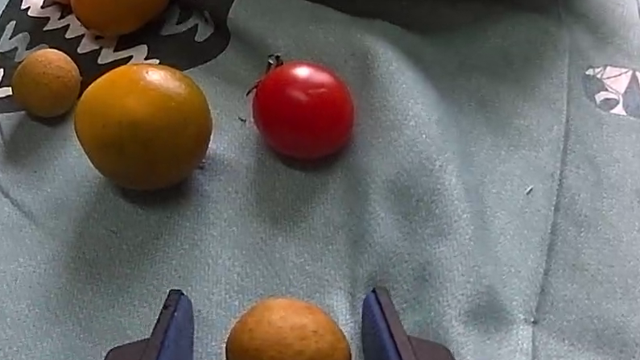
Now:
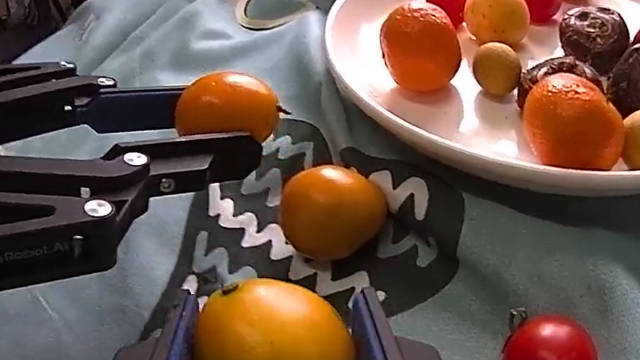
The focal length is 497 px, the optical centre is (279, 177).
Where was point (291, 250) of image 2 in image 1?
[83, 30]
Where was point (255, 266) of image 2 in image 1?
[49, 43]
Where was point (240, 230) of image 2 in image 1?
[44, 18]
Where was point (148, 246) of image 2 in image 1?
out of view
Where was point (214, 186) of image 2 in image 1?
out of view
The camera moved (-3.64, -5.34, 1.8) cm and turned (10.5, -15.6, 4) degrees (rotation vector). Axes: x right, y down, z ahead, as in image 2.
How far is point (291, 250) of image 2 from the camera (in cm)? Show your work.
In image 1: (83, 30)
Lens distortion: too large to triangulate
Depth ≈ 21.2 cm
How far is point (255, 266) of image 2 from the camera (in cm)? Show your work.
In image 1: (49, 43)
Lens distortion: too large to triangulate
Depth ≈ 21.1 cm
